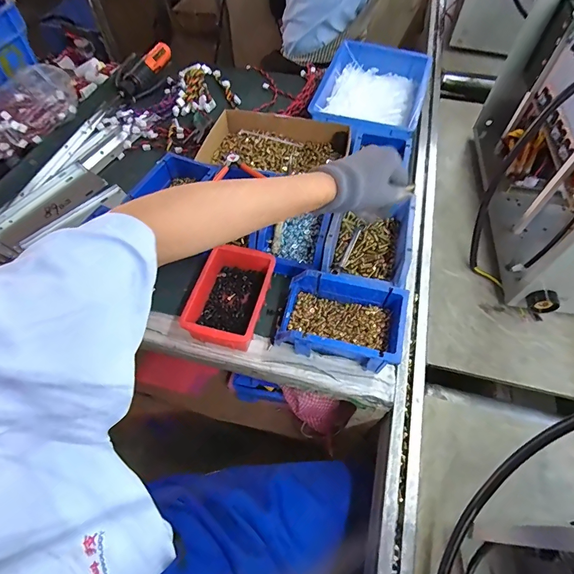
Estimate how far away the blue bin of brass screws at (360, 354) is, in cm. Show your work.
Endpoints: (285, 304), (404, 334)
True span ≈ 16.9 cm
Apparent span = √((404 − 285)² + (334 − 304)²) = 123 px
Focal length ≈ 360 px
Distance from the camera = focal length × true span ÷ apparent span = 360 × 16.9 ÷ 123 = 49.5 cm
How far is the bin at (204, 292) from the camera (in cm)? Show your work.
Endpoints: (243, 247), (210, 343)
True span ≈ 14.8 cm
Apparent span = √((243 − 210)² + (343 − 247)²) = 102 px
Distance from the camera = focal length × true span ÷ apparent span = 360 × 14.8 ÷ 102 = 52.2 cm
